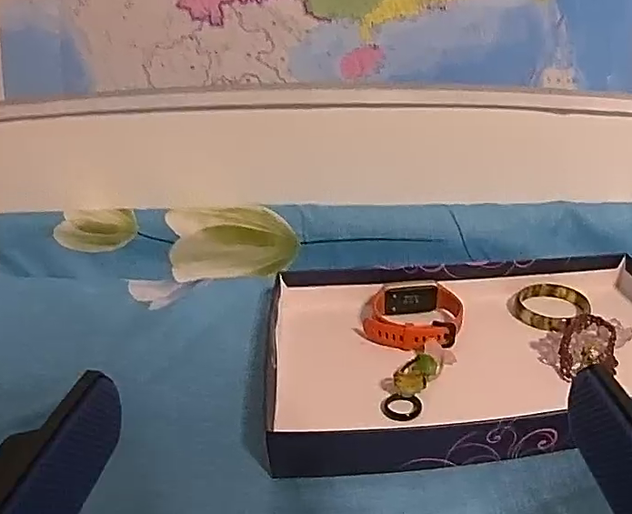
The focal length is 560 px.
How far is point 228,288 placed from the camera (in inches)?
17.98

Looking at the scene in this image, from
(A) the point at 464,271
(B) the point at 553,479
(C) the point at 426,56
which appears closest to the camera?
(B) the point at 553,479

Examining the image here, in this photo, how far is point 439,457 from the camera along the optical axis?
0.27 metres

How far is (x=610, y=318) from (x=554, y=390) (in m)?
0.11

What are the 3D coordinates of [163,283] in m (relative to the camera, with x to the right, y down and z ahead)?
(-0.132, 0.024, 0.470)

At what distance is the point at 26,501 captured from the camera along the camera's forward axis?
7.2 cm

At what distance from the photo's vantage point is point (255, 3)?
0.45 m

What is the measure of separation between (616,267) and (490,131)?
172mm

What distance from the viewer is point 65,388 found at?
32.8 centimetres

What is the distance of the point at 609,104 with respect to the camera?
0.48 meters

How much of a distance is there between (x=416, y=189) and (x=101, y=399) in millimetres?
446

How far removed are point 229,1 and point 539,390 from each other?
15.74 inches

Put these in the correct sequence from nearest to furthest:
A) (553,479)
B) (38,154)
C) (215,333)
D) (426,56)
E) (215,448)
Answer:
(553,479) → (215,448) → (215,333) → (426,56) → (38,154)

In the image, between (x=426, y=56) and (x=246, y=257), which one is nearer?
(x=426, y=56)

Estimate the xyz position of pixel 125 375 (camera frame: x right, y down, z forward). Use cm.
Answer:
(-12.5, 7.8, 34.6)

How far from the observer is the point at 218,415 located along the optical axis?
315mm

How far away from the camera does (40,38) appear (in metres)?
0.47

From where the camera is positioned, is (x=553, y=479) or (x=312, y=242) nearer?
(x=553, y=479)

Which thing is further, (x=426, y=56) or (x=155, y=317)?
(x=426, y=56)

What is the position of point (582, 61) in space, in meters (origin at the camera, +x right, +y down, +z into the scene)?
(0.252, -0.183, 0.464)

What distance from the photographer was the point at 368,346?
380 millimetres

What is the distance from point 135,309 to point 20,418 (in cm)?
14.7

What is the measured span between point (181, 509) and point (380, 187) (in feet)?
1.16
